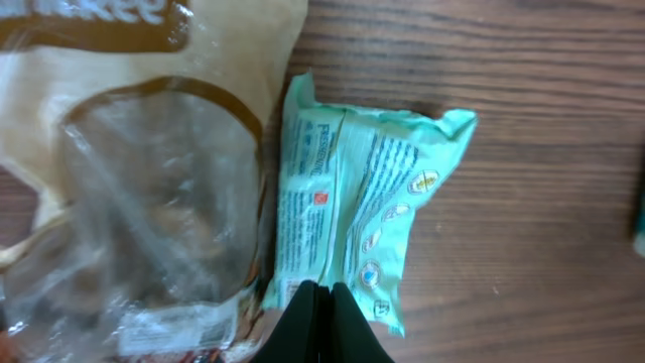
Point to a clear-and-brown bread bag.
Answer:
[132,172]

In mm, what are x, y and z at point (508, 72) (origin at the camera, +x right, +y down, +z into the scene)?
(82, -49, 143)

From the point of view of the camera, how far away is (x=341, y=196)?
125 mm

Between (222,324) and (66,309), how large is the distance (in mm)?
62

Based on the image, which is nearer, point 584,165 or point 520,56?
point 520,56

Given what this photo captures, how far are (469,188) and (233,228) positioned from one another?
11.6cm

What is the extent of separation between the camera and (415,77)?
0.143m

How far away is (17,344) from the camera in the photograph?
129mm

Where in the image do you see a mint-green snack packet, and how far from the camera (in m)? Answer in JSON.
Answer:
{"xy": [352, 202], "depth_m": 0.126}

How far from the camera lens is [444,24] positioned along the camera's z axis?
0.443 ft

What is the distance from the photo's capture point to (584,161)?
0.161m

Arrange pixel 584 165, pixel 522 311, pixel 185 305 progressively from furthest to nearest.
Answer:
pixel 522 311 > pixel 584 165 > pixel 185 305

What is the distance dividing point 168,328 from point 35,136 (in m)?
0.089

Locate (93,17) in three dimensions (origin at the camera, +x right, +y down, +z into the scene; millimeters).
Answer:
(-63, -45, 88)

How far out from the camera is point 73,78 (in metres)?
0.093

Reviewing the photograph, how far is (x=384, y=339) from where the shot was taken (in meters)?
0.201

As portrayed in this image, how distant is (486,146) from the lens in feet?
0.512

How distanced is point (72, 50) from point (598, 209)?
0.236 metres

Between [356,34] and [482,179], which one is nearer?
[356,34]
